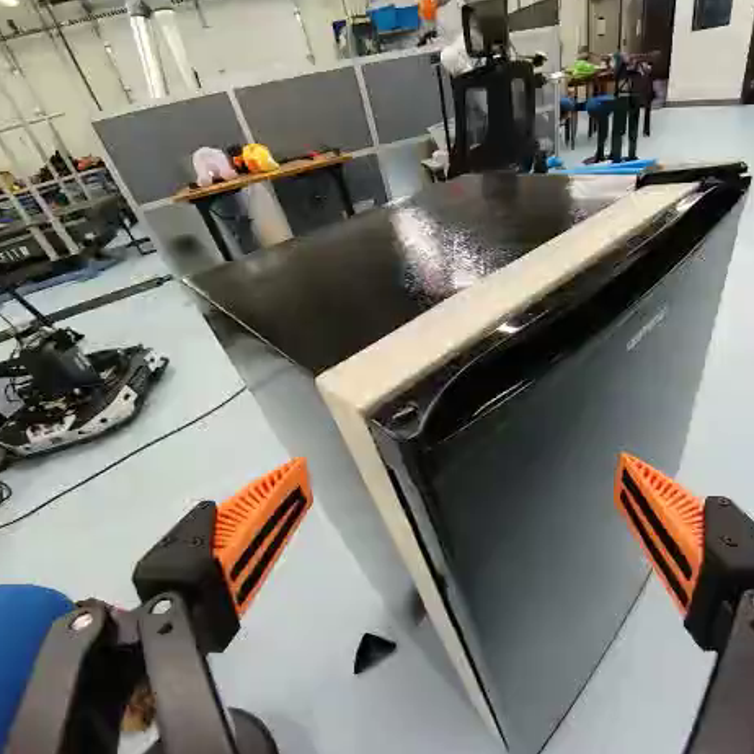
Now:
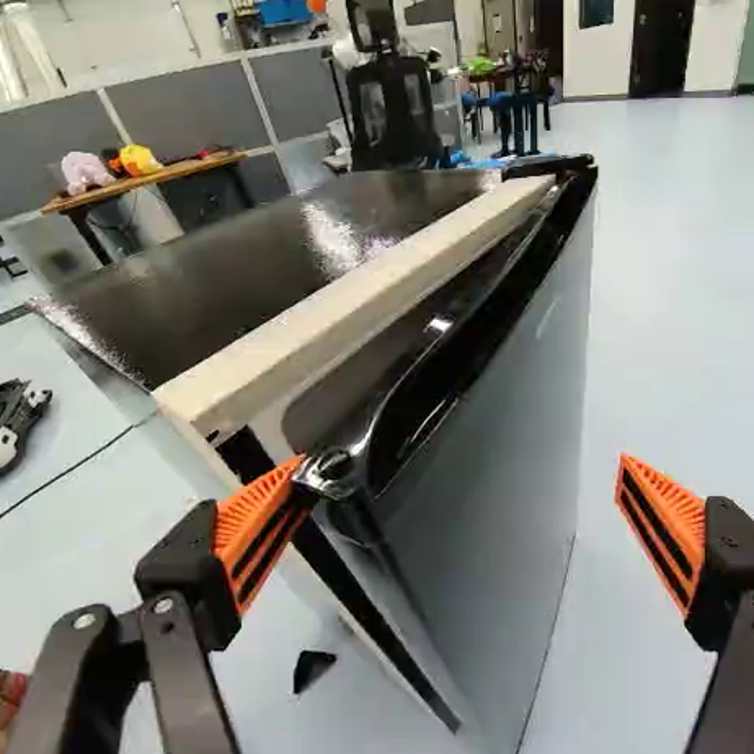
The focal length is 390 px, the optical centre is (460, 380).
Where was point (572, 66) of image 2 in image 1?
[678, 69]
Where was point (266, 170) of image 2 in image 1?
[367, 171]
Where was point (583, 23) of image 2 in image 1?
[696, 25]
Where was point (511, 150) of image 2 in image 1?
[606, 156]
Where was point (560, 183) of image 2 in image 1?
[700, 192]
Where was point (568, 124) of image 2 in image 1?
[670, 130]
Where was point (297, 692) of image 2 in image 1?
[357, 673]
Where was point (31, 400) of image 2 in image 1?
[151, 365]
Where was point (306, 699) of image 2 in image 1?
[364, 680]
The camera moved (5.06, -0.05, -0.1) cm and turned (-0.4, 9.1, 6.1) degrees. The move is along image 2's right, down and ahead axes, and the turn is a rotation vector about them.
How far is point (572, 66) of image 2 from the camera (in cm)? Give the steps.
Match in image 1: (678, 69)
Lens distortion: small
Corrected for the turn = (678, 69) rotated by (0.4, -9.1, -6.1) degrees = (572, 68)
Parallax in y = 68 - 66 = 2 px, too small to triangulate
Estimated depth ~ 672.9 cm
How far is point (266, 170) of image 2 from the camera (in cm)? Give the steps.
Match in image 1: (367, 171)
Lens distortion: small
Corrected for the turn = (367, 171) rotated by (0.4, -9.1, -6.1) degrees = (274, 170)
Parallax in x = 274 - 266 = 8 px, too small to triangulate
Estimated depth ~ 277.7 cm
